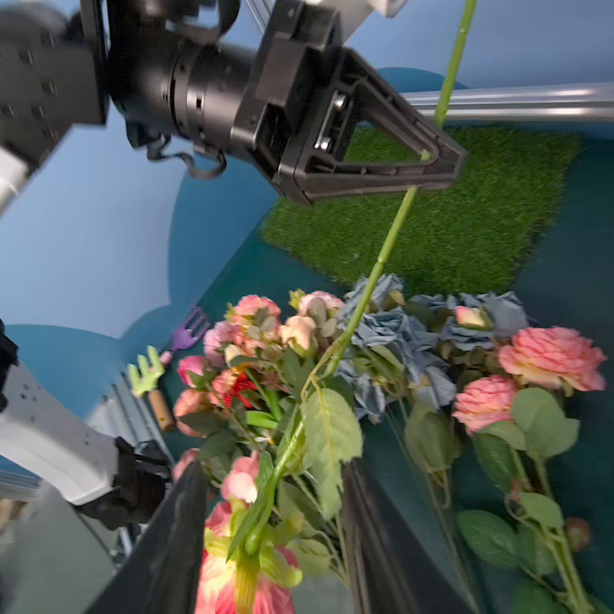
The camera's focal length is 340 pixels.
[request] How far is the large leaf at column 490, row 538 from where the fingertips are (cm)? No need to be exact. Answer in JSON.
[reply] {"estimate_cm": 34}
